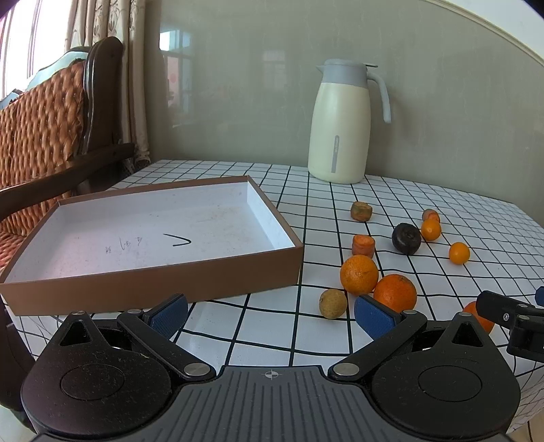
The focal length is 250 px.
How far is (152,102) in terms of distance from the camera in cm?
61.6

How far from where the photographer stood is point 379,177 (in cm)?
59.0

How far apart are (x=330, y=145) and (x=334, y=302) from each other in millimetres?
375

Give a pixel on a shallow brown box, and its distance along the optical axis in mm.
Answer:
(146, 282), 195 mm

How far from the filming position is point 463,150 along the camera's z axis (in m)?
0.540

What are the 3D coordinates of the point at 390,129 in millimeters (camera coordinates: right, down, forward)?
(304, -272, 565)

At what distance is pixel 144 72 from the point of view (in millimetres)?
570

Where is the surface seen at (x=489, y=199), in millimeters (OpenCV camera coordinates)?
(641, -105, 540)

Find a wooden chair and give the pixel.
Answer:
[51, 136]

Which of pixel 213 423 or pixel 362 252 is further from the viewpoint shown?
pixel 362 252

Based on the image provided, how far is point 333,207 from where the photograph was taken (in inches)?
16.45

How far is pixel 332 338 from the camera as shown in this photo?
0.638 feet

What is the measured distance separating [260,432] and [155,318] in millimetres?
74

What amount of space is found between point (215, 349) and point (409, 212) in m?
0.405

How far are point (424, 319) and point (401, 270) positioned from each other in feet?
0.696

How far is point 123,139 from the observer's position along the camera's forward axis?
0.618 meters

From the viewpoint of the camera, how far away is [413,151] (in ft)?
1.894

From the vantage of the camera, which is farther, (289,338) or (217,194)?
(217,194)

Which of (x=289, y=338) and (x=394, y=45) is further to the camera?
(x=394, y=45)
